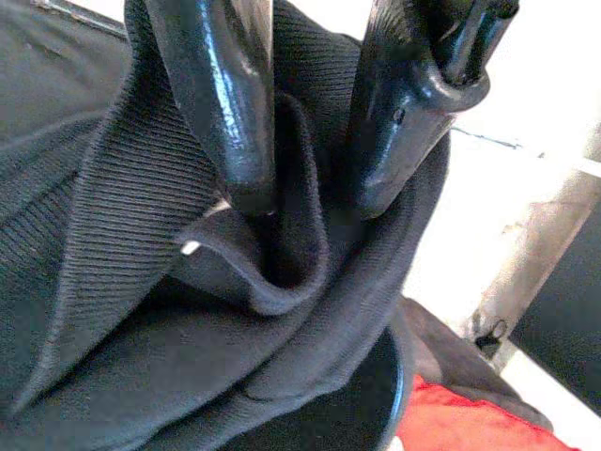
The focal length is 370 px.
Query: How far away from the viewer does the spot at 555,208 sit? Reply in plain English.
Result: Looks like 1.166 m.
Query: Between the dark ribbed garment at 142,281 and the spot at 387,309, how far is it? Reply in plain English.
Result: approx 0.064 m
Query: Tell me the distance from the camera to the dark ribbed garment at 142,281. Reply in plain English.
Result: 0.083 m from the camera.
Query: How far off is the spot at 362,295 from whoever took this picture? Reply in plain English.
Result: Depth: 0.097 m.
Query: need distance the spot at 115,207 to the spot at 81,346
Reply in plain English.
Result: They're about 0.034 m apart.
